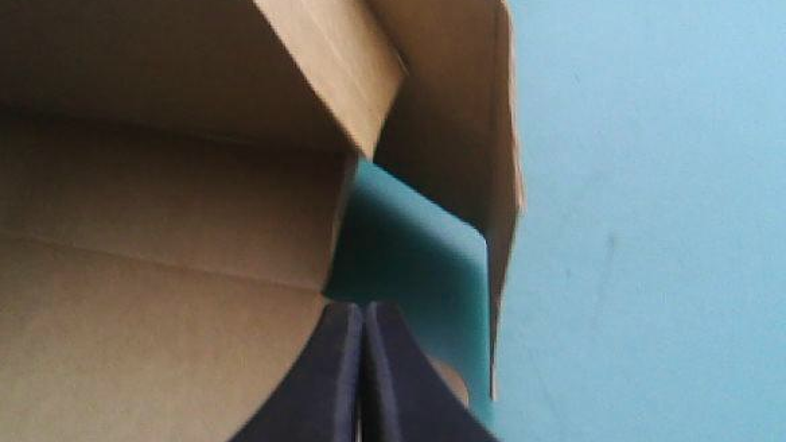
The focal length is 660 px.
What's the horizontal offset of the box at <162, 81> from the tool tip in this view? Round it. Should be 11 centimeters left.
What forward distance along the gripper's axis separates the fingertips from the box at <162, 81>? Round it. Still 28 centimeters.
